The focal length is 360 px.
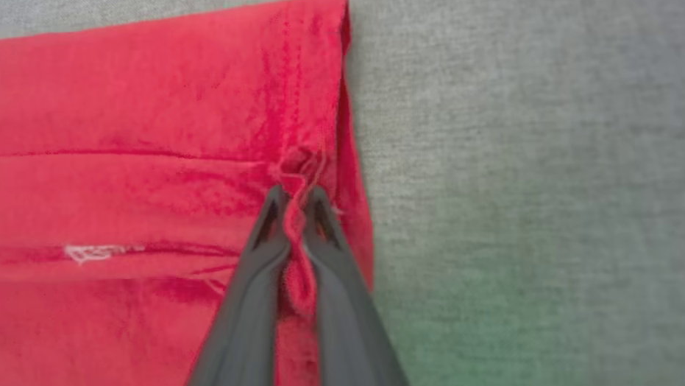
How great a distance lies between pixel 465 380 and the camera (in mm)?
98

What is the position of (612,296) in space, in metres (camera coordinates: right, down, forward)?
(0.065, 0.025, 0.096)

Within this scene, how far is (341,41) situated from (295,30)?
0.014 metres

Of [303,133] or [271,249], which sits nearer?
[271,249]

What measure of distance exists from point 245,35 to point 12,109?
0.092 meters

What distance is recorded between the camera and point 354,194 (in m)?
0.103

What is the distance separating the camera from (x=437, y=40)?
0.351ft

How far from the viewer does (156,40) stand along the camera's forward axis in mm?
110

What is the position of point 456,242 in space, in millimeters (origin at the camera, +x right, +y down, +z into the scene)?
(30, 13, 101)

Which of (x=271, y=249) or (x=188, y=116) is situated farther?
(x=188, y=116)

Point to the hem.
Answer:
[337, 98]

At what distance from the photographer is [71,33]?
118 mm

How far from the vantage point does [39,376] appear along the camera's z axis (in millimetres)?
108

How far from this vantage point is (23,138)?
4.40 inches

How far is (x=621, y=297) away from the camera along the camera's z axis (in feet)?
0.313

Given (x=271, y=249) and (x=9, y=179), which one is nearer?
(x=271, y=249)

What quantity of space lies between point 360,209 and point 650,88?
3.17 inches
